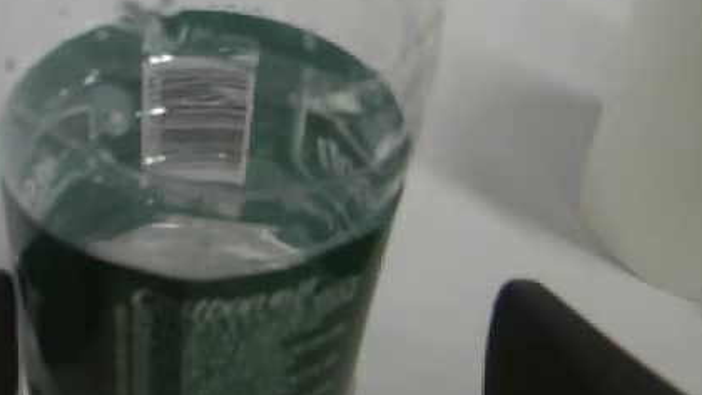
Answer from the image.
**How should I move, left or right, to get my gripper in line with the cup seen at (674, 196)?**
Right.

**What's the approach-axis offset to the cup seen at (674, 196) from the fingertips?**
Roughly 65 millimetres.

